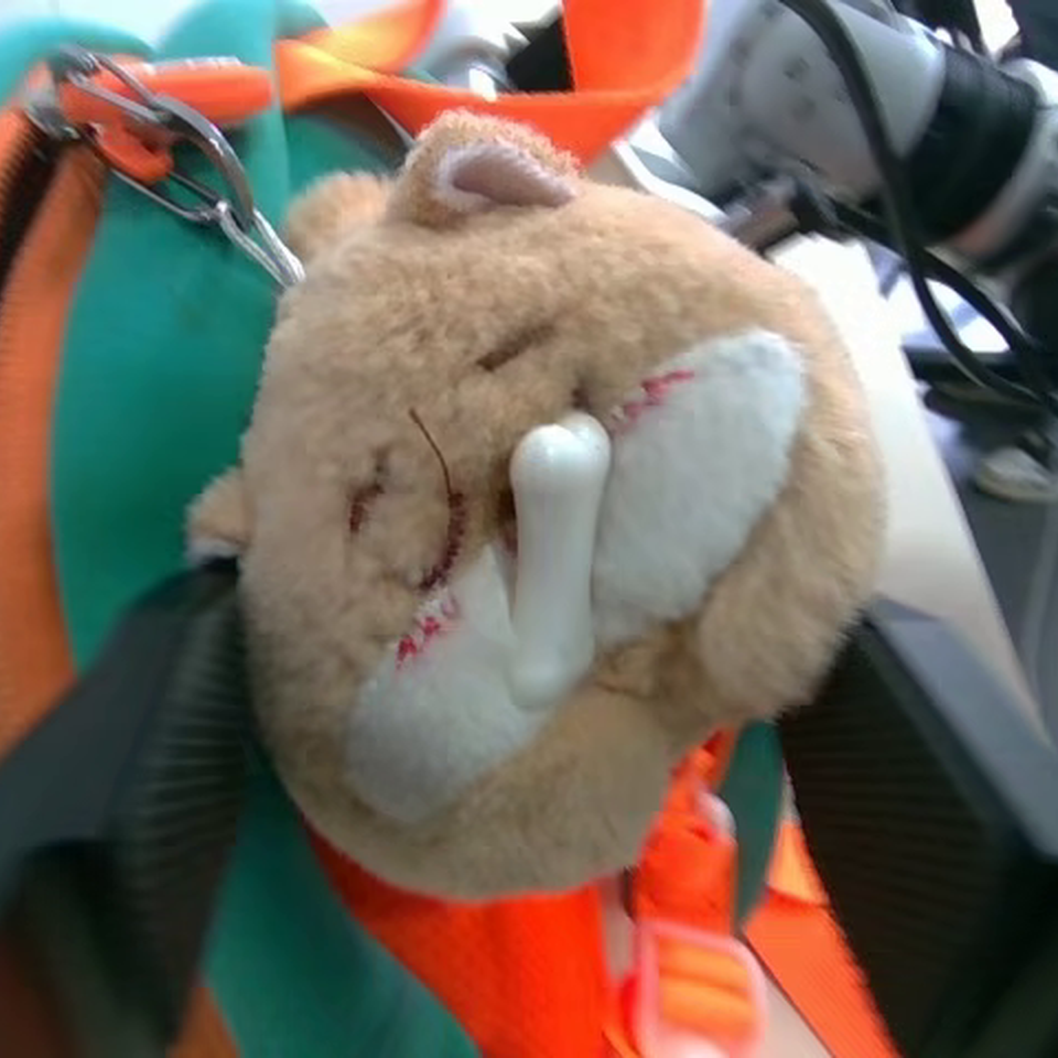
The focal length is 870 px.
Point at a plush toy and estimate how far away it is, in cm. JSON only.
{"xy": [547, 512], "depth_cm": 7.5}
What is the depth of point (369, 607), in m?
0.078
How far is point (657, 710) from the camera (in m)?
0.084
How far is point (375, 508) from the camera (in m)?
0.079
